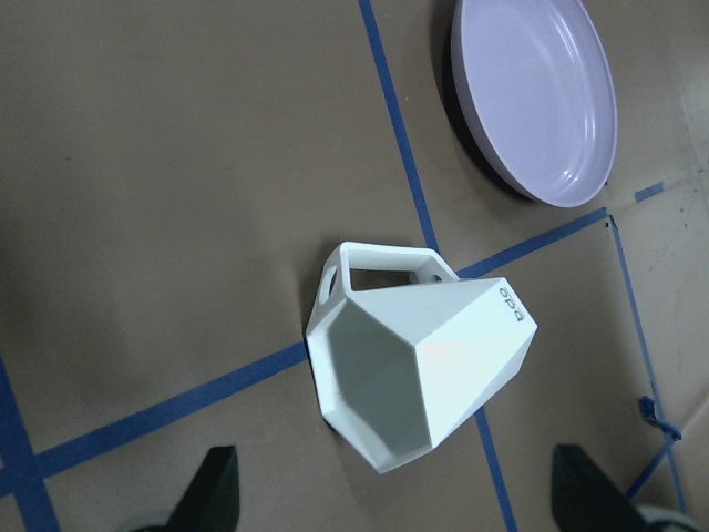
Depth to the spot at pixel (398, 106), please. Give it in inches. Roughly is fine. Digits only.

13

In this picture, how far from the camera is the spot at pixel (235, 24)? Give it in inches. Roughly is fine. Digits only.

10

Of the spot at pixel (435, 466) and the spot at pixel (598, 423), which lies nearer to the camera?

spot at pixel (435, 466)

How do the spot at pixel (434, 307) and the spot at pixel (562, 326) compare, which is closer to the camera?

spot at pixel (434, 307)

